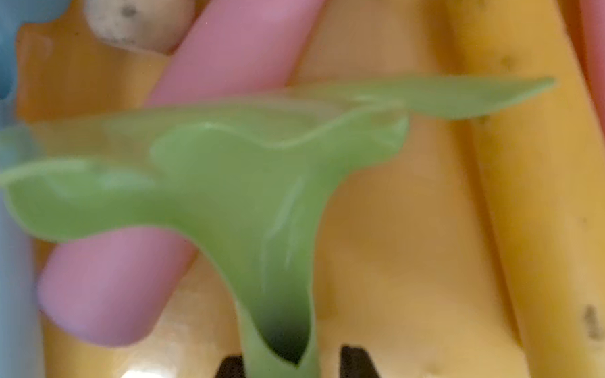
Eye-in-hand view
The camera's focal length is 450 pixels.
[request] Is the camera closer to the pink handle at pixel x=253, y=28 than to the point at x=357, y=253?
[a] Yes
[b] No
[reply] a
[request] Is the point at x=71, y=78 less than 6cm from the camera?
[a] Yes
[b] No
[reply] b
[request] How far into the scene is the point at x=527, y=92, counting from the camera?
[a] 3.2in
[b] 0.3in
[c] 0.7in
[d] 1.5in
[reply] a
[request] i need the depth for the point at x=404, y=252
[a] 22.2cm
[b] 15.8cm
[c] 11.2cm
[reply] c
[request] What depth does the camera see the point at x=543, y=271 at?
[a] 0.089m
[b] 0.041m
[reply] a
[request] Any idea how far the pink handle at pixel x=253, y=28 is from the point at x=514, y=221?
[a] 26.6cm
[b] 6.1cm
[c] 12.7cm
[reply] b
